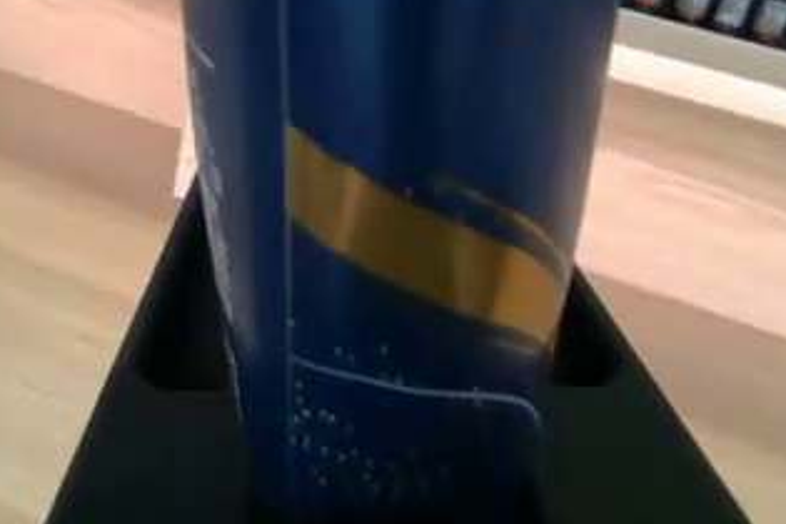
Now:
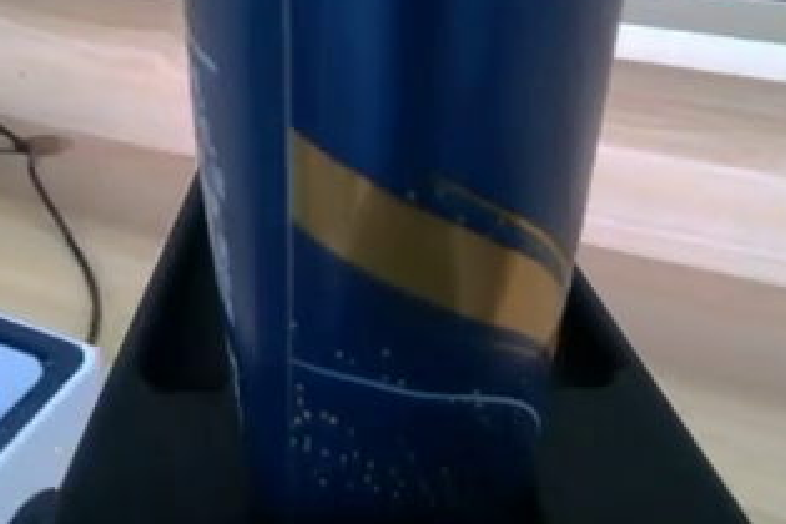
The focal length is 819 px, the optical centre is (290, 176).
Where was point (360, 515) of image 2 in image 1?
on the gripper
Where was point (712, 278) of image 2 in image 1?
hidden
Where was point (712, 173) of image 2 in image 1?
hidden
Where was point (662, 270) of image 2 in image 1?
hidden
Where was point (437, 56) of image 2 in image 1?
on the gripper
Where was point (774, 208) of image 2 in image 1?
hidden
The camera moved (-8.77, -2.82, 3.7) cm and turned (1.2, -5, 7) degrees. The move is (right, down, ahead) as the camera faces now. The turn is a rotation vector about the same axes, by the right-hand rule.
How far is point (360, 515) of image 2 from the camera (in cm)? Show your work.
In image 1: it moves with the camera, so can't triangulate
Estimated depth ≈ 6.6 cm
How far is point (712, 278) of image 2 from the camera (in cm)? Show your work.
In image 1: hidden, so can't triangulate
Estimated depth ≈ 49.6 cm
